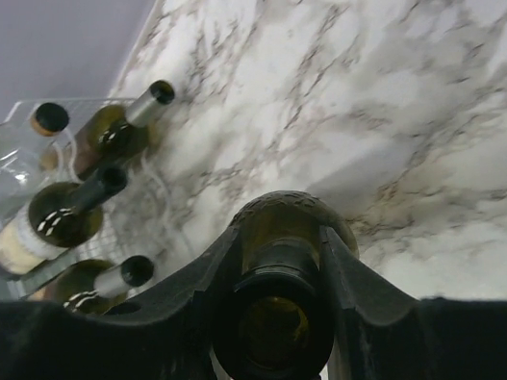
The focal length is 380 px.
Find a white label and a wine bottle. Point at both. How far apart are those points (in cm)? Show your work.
White label: pixel (18, 249), depth ≈ 42.2 cm
Wine bottle: pixel (63, 215), depth ≈ 38.8 cm
Gap across the image ≈ 8.3 cm
Depth gap = 42.2 - 38.8 = 3.4 cm
Distance = sqrt(gap across the image^2 + depth gap^2) = sqrt(8.3^2 + 3.4^2) = 9.0 cm
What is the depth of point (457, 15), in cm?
28.2
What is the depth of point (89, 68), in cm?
52.6
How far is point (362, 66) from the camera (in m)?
0.333
